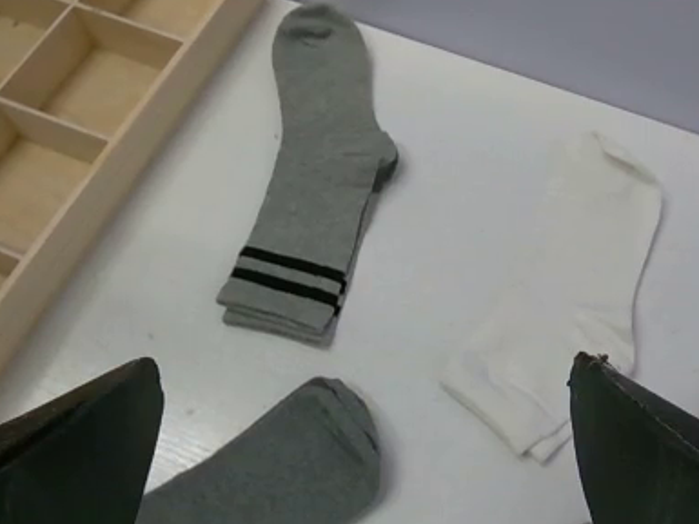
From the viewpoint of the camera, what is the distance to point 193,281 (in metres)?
0.53

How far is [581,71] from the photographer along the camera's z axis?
58.3 cm

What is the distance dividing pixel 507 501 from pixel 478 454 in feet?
0.11

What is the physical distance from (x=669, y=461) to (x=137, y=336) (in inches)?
18.19

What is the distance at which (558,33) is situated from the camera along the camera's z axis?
0.56m

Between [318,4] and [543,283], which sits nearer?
[543,283]

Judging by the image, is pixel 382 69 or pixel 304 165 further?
pixel 382 69

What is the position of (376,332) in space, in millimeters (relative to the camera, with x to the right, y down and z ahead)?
(20, 50, 505)

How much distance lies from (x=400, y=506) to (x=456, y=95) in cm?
34.1

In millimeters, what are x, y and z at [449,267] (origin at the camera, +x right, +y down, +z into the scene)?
(74, 4, 527)

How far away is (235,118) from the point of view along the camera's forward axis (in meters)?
0.60

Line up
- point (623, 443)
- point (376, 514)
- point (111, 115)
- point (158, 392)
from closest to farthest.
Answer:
1. point (623, 443)
2. point (158, 392)
3. point (376, 514)
4. point (111, 115)

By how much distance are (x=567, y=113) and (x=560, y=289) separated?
16.9cm

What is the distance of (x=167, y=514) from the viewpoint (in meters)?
0.45

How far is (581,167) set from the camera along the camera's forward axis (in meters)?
0.56

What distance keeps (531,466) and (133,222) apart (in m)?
0.34

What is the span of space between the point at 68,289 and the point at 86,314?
27 mm

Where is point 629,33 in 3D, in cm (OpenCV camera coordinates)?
(21.1, -17.3, 53.3)

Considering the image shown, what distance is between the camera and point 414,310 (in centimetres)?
51.2

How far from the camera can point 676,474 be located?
0.299 ft

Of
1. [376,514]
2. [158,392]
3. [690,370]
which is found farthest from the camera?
[690,370]

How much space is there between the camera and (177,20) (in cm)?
65.6

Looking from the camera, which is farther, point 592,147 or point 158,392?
point 592,147
